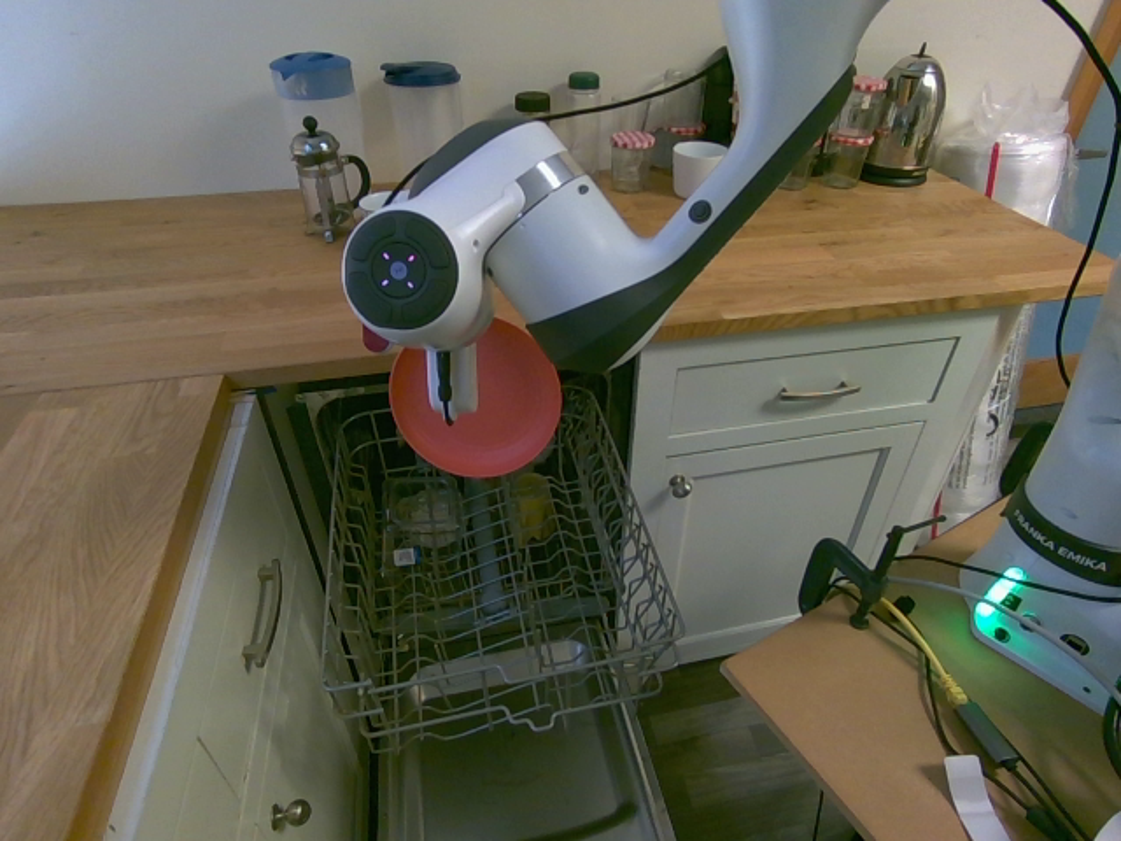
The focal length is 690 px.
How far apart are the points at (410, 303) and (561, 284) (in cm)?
9.7
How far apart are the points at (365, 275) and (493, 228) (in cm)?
8.3
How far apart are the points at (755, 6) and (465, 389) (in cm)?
35.0
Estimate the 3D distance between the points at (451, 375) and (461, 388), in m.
0.01
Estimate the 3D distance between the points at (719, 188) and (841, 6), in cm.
11.0
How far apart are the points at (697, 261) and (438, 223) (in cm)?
16.4
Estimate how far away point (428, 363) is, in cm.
58.4
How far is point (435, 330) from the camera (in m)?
0.44
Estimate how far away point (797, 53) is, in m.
0.38
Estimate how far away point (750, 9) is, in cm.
38.3
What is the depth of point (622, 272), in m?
0.44
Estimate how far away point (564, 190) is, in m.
0.44
